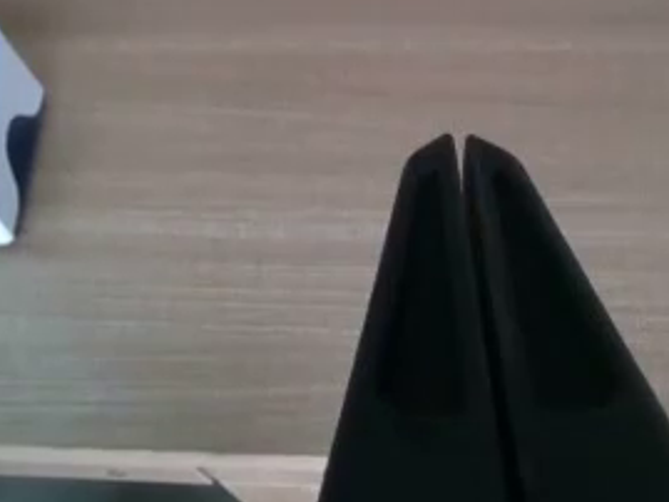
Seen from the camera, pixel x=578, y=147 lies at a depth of 0.462 m.
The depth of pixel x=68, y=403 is 0.414 m.
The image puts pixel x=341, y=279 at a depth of 0.435 m.
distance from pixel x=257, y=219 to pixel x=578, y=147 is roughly 0.189 m
